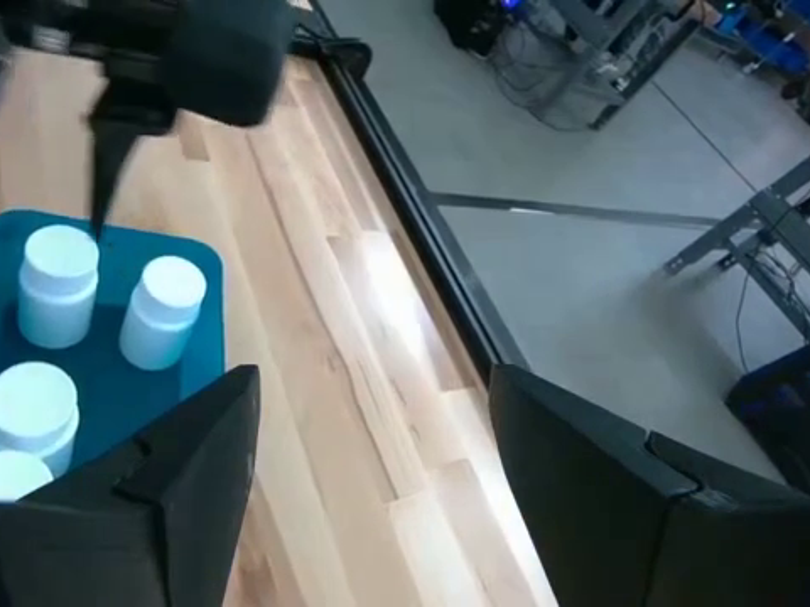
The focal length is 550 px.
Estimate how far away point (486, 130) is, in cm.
286.5
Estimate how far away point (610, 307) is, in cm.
230.2
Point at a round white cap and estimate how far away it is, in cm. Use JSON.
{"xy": [4, 474], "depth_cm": 21.7}
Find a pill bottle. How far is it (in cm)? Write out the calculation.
Pixel: (29, 422)
Edge pixels: (23, 450), (42, 363)
Apparent size = sqrt((42 - 23)^2 + (450 - 363)^2) = 89 px
Physical size: about 3.9 cm
Depth = focal length * physical size / apparent size = 550 * 3.9 / 89 = 24.1 cm
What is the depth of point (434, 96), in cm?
285.3
